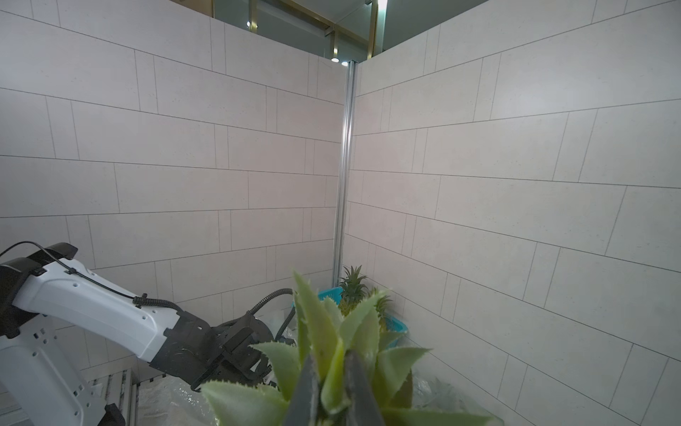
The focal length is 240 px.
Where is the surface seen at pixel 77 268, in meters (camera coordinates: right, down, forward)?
(-0.360, 0.056, 0.340)

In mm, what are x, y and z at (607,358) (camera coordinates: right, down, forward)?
(506, 223, 433)

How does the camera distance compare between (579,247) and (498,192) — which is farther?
(498,192)

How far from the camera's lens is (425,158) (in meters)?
0.682

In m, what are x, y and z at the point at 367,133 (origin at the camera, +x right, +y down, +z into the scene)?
(0.132, -0.306, 0.849)

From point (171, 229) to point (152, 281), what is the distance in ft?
0.498

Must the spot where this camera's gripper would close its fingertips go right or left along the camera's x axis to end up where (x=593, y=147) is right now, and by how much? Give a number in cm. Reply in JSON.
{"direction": "right", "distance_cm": 46.9}

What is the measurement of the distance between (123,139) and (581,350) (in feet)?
3.618

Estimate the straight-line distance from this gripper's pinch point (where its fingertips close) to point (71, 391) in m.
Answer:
0.503

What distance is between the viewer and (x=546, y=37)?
0.466 m

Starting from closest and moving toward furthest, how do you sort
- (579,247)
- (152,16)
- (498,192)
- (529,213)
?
(579,247)
(529,213)
(498,192)
(152,16)

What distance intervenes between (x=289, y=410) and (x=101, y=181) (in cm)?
78.3

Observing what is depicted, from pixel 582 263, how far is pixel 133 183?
1.019m

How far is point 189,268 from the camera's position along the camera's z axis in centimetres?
73.8

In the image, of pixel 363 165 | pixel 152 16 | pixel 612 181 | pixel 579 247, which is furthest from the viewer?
pixel 363 165

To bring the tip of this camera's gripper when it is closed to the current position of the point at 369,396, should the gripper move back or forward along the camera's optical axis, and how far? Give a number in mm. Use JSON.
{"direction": "back", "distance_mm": 25}

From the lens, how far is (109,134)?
1.922 feet

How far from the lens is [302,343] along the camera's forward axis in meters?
0.095

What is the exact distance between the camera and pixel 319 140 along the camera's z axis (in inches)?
35.31

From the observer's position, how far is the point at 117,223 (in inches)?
24.58

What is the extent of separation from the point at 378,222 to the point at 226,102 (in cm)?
59.7

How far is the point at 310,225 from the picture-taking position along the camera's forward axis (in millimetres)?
945

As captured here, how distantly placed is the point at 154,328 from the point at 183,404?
1.330ft

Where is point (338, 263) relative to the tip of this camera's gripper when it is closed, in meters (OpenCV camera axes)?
(0.036, 0.102, 0.934)

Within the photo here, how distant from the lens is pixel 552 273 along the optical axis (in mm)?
482

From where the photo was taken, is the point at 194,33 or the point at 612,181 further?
the point at 194,33

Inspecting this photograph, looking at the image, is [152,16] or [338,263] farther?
[338,263]
